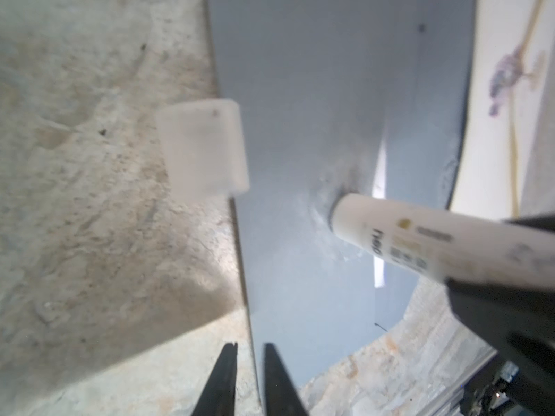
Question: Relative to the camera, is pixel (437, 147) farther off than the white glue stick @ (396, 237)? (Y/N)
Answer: Y

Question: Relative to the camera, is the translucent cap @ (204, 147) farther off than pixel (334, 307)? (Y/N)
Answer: N

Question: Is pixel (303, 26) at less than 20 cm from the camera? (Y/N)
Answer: Y

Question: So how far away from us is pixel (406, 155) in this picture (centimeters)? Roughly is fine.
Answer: 14 cm from the camera.

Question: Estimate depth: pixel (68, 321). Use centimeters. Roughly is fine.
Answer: About 7 cm from the camera.

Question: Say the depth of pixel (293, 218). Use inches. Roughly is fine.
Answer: Pixel (293, 218) sits about 4 in away.

